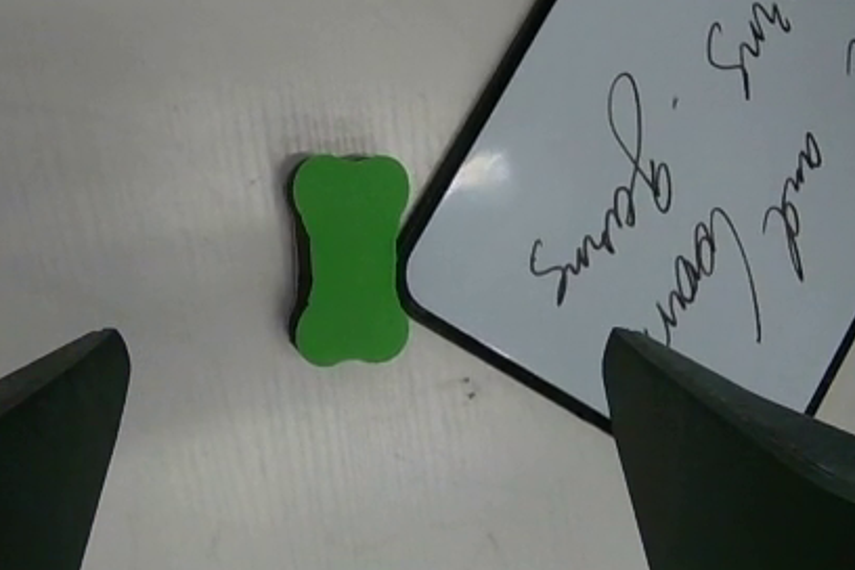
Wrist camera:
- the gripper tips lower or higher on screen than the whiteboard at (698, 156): lower
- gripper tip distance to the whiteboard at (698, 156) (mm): 231
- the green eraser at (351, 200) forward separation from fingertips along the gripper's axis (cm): 10.9
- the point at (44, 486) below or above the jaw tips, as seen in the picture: below
